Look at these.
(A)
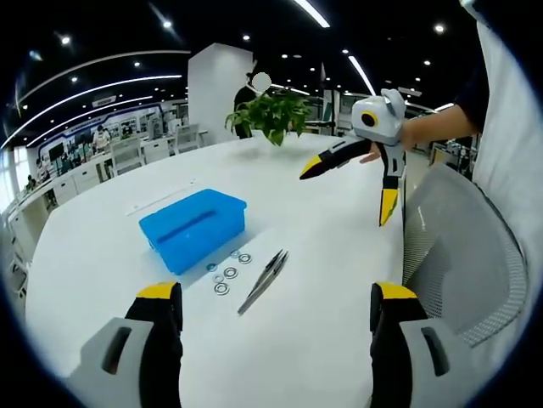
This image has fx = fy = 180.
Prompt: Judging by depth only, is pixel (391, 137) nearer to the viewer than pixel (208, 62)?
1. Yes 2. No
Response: 1. Yes

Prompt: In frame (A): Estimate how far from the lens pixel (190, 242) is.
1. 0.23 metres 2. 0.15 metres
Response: 1. 0.23 metres

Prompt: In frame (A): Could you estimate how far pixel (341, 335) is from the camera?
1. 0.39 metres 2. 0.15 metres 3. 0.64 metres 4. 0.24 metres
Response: 2. 0.15 metres

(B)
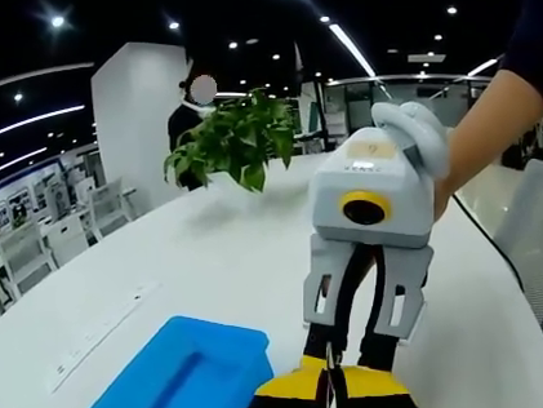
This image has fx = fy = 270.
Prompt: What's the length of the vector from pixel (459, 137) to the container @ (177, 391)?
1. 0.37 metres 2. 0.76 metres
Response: 1. 0.37 metres

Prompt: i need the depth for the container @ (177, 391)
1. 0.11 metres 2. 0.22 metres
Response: 2. 0.22 metres

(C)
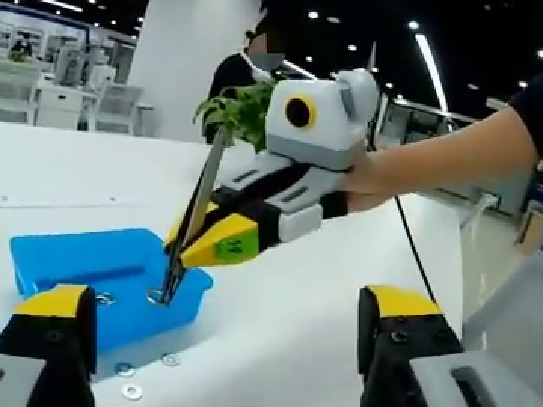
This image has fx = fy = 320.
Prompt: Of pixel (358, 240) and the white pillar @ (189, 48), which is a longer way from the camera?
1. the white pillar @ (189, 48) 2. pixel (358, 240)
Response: 1. the white pillar @ (189, 48)

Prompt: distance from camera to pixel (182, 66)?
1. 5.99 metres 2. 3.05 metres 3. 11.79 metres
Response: 2. 3.05 metres

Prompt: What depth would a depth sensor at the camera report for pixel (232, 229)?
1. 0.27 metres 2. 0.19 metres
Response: 2. 0.19 metres

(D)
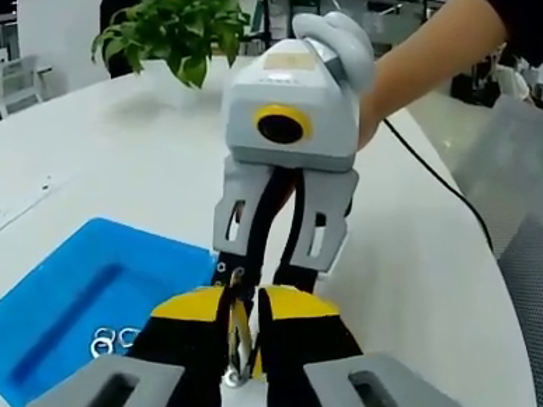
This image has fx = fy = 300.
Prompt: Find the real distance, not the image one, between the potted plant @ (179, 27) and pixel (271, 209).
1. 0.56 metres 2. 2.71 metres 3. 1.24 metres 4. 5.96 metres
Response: 1. 0.56 metres

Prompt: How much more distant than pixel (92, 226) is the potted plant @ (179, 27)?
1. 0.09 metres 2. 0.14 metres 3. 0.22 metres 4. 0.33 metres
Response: 4. 0.33 metres

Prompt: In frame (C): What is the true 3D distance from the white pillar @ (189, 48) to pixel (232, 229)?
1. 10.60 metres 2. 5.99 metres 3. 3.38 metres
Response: 3. 3.38 metres

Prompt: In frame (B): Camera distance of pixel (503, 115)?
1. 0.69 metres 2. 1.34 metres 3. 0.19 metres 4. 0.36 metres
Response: 3. 0.19 metres

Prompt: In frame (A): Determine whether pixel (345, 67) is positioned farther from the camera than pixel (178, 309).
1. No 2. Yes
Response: 2. Yes

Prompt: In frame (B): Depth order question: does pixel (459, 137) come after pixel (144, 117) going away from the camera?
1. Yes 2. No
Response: 2. No

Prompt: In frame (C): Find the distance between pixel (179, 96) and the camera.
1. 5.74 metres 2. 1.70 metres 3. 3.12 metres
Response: 3. 3.12 metres

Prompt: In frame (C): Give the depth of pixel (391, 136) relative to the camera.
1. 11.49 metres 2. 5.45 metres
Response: 2. 5.45 metres

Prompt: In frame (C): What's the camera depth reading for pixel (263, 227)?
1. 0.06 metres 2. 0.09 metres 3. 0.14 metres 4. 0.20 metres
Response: 4. 0.20 metres

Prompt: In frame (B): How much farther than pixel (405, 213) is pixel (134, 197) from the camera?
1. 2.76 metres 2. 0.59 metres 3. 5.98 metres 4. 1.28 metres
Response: 1. 2.76 metres

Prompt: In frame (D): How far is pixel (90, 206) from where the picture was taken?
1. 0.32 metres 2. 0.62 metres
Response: 1. 0.32 metres

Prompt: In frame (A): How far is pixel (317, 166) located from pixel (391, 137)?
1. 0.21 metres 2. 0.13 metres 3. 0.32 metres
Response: 2. 0.13 metres

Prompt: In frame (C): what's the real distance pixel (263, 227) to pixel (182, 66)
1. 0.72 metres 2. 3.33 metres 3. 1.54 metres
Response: 2. 3.33 metres

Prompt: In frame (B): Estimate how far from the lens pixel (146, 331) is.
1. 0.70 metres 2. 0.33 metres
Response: 2. 0.33 metres

